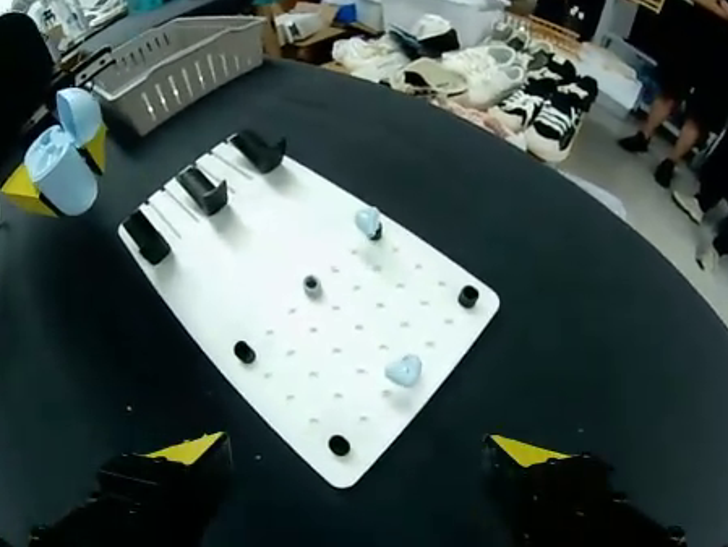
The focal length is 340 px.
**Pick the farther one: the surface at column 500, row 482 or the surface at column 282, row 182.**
Depth comparison of the surface at column 500, row 482 and the surface at column 282, row 182: the farther is the surface at column 282, row 182.

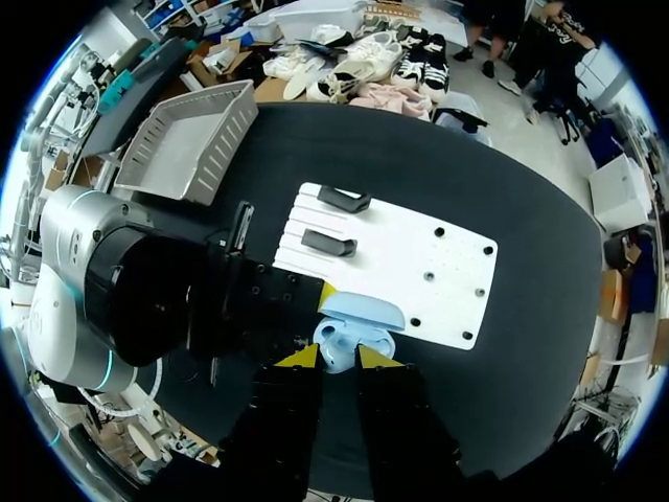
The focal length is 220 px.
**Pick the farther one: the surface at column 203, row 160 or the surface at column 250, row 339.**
Depth comparison of the surface at column 203, row 160 and the surface at column 250, row 339: the farther is the surface at column 203, row 160.

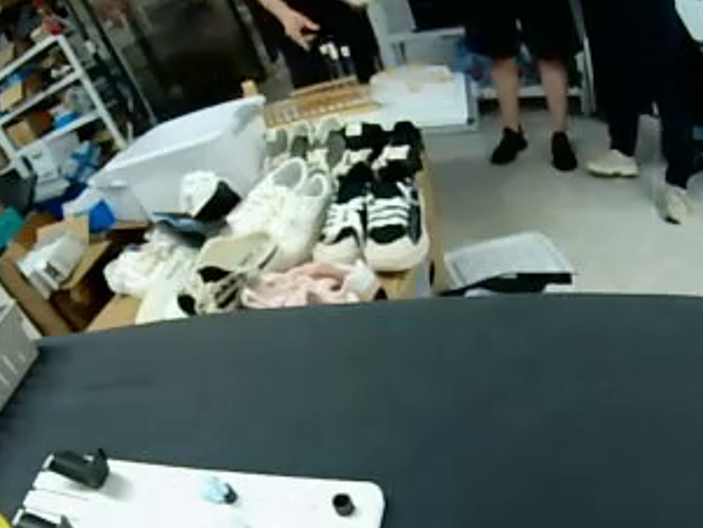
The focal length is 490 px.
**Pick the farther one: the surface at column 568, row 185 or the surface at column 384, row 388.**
Depth comparison of the surface at column 568, row 185 and the surface at column 384, row 388: the farther is the surface at column 568, row 185.

